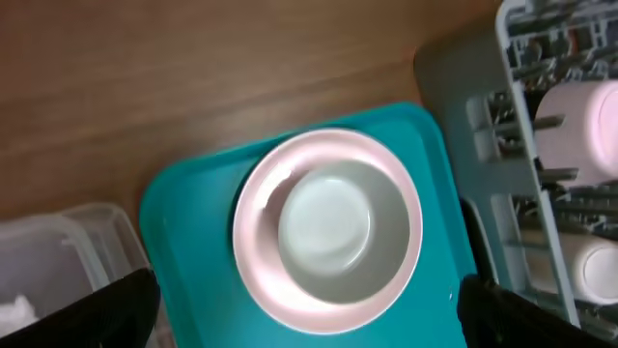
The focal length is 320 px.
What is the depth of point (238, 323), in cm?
28.1
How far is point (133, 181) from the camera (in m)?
0.262
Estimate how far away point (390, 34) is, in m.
0.345
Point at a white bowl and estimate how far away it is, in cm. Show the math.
Pixel: (344, 223)
Edge pixels: (294, 280), (392, 183)
Size in pixels = sqrt((392 - 294)^2 + (280 - 183)^2) = 138 px
True size ≈ 12.3 cm
Distance from the camera = focal length * true size / size in pixels = 320 * 12.3 / 138 = 28.5 cm
